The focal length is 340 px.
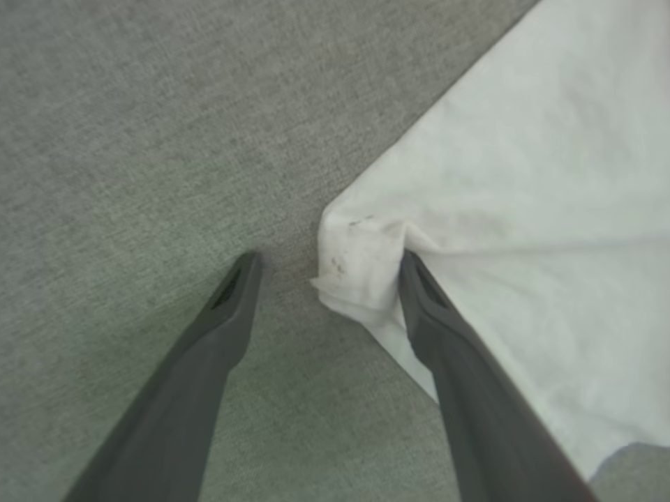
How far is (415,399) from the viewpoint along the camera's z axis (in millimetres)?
109

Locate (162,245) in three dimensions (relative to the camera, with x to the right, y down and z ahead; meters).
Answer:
(-0.046, -0.001, 0.087)

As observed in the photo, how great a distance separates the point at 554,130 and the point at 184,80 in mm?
93

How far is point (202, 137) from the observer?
0.082 m

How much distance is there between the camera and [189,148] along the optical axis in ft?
0.269

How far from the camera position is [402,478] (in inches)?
4.67

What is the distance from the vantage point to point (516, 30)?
8.2cm

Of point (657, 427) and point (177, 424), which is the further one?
point (657, 427)

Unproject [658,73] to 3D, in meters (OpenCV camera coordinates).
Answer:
(0.086, -0.047, 0.089)

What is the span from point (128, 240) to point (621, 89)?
0.441ft

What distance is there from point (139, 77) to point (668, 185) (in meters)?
0.143

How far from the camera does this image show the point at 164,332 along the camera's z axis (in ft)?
0.308

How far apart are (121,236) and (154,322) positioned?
0.026 meters

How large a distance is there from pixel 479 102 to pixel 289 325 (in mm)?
77

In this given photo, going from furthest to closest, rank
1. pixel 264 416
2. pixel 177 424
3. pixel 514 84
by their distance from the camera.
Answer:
1. pixel 264 416
2. pixel 514 84
3. pixel 177 424

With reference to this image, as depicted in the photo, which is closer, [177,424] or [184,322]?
[177,424]

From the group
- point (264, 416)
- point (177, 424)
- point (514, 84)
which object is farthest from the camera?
point (264, 416)

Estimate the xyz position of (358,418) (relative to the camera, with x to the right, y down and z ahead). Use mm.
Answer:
(7, 53, 109)

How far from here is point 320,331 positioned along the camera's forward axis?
9.9 cm

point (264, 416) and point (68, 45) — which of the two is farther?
point (264, 416)

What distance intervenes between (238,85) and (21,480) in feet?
0.474

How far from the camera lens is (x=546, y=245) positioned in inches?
3.85

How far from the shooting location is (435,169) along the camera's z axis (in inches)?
3.47
